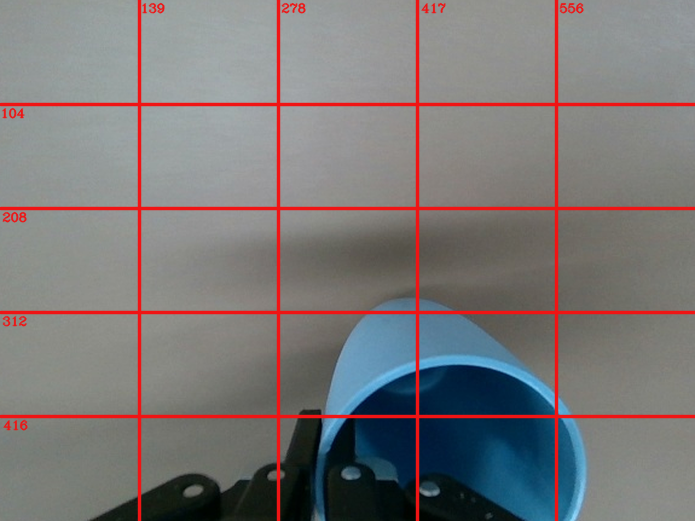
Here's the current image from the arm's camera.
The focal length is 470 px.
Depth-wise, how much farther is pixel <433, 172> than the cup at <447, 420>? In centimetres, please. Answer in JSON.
{"answer_cm": 6.2}
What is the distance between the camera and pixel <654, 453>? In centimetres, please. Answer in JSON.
{"answer_cm": 34.0}
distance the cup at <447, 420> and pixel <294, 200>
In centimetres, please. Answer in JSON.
{"answer_cm": 14.6}
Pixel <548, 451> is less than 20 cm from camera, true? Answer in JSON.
{"answer": true}
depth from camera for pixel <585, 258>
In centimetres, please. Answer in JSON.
{"answer_cm": 29.7}
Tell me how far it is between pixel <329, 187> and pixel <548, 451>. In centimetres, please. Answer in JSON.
{"answer_cm": 17.9}
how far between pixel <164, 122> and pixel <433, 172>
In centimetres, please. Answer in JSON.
{"answer_cm": 15.4}
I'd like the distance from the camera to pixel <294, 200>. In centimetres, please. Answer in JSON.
{"answer_cm": 27.4}
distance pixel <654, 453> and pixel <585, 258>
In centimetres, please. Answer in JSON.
{"answer_cm": 16.8}
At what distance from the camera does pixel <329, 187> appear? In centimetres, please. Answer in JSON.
{"answer_cm": 27.4}
